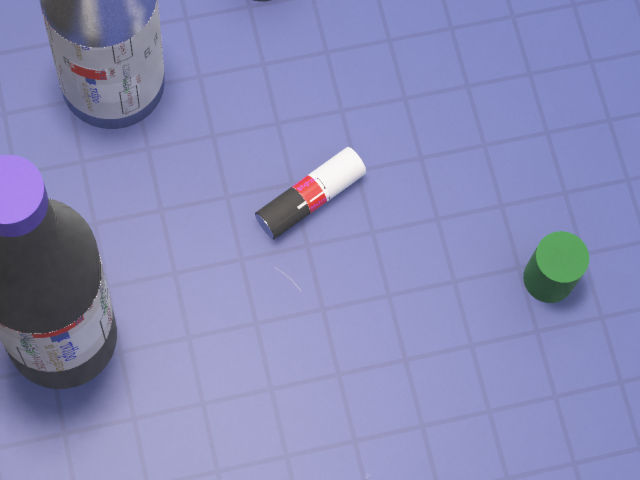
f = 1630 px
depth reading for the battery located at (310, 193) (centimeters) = 89.7
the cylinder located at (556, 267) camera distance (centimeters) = 86.8
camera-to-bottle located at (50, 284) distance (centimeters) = 72.6
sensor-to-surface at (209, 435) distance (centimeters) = 87.0
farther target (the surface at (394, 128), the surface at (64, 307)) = surface at (394, 128)
